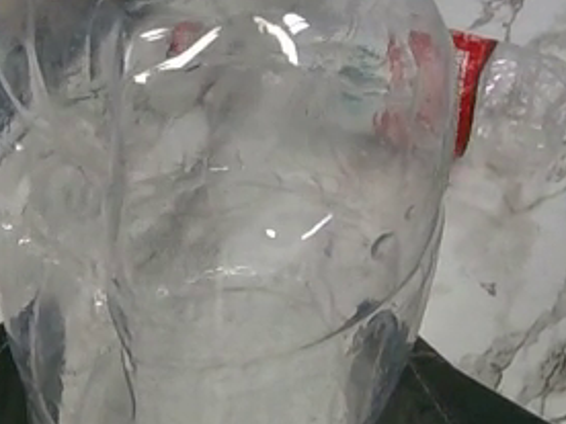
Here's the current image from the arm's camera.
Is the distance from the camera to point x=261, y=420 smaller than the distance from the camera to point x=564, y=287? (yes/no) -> yes
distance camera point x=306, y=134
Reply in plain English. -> Depth: 76 mm.
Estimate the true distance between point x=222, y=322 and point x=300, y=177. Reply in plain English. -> I get 16 mm.
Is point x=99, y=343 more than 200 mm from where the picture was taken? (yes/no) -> no
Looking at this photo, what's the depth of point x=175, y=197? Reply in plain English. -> Looks like 74 mm.
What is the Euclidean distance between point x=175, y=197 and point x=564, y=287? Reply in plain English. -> The distance is about 362 mm.
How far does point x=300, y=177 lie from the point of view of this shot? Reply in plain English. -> I'd estimate 76 mm.
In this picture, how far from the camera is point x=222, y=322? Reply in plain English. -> It's about 78 mm away.
